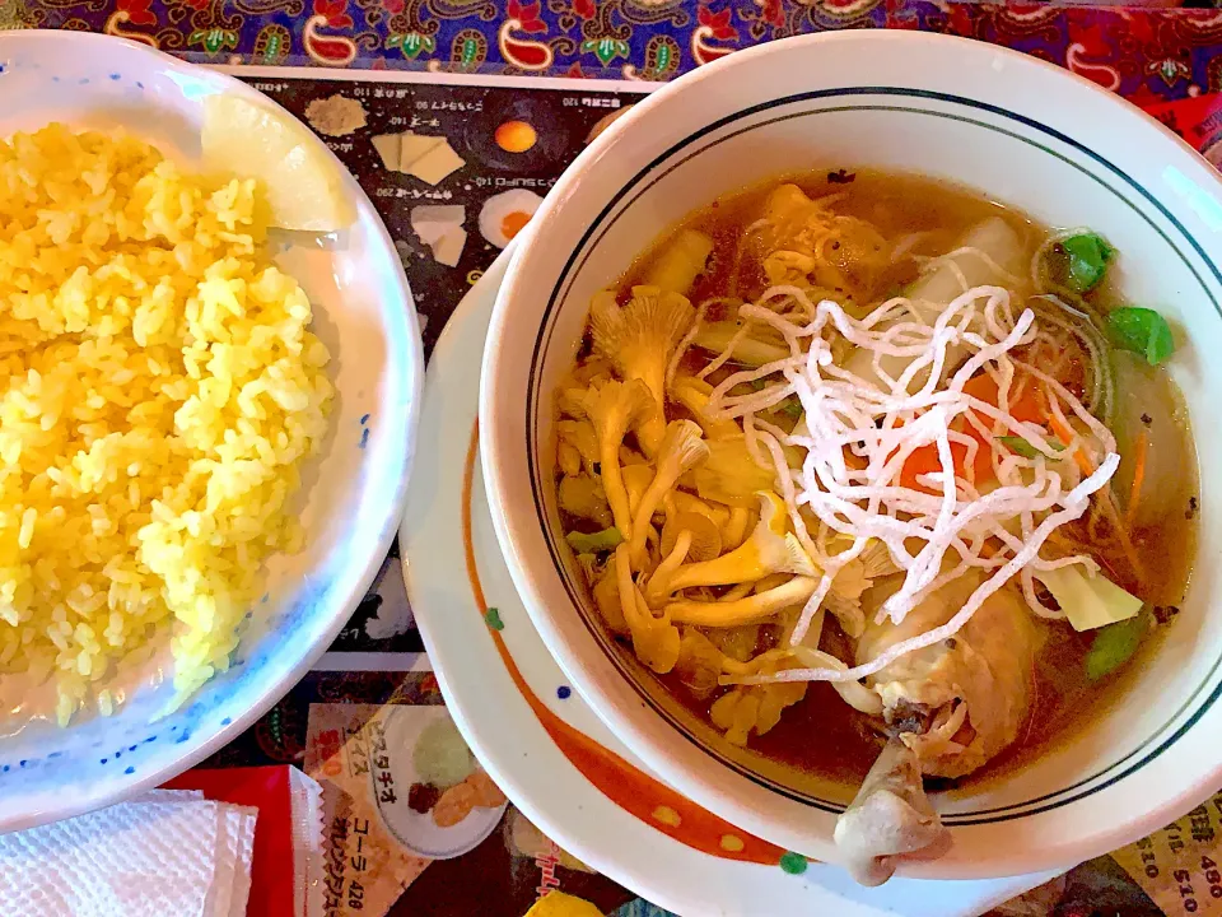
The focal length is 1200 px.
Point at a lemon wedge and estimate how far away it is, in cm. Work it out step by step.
Pixel: (276, 163)
Opposite edges: (204, 101), (349, 224)
Span in pixels = √((349 − 204)² + (224 − 101)²) = 190 px
True span ≈ 5.5 cm
Distance = focal length × true span ÷ span in pixels = 1200 × 5.5 ÷ 190 = 34.7 cm
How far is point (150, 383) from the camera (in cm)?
34.4
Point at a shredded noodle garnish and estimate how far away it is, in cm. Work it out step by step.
Pixel: (904, 424)
Opposite edges: (744, 306), (1057, 611)
Span in pixels = √((1057 − 744)² + (611 − 306)²) = 437 px
True span ≈ 10.6 cm
Distance = focal length × true span ÷ span in pixels = 1200 × 10.6 ÷ 437 = 29.1 cm
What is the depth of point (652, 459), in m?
0.291
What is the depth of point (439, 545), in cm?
30.7
